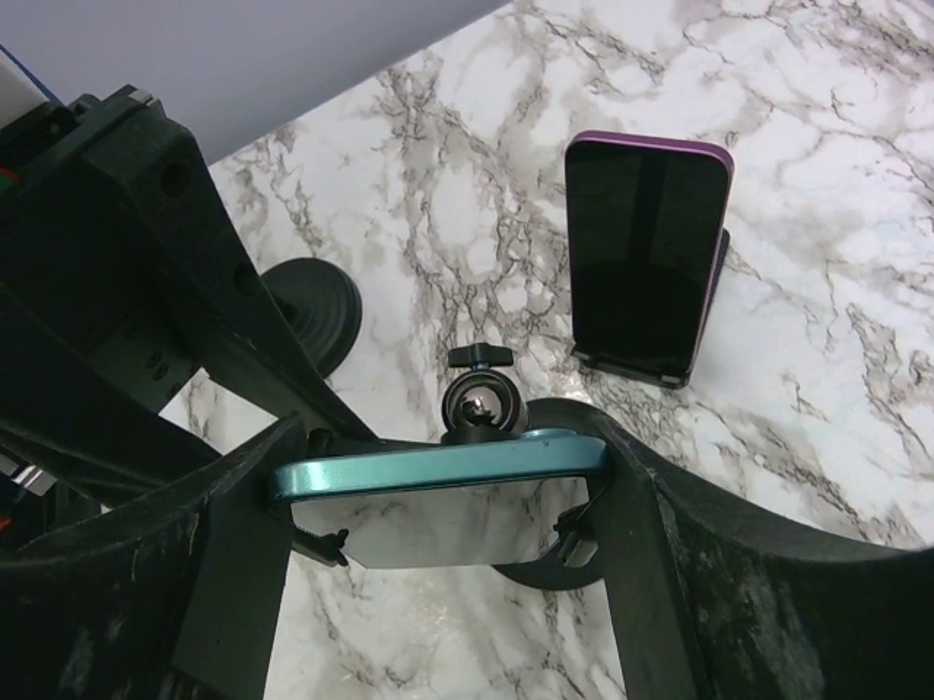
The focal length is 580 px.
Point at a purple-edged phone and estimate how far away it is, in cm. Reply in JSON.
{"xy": [647, 197], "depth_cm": 25.2}
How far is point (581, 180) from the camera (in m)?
0.26
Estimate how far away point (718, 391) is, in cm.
34.1
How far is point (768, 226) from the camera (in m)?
0.37
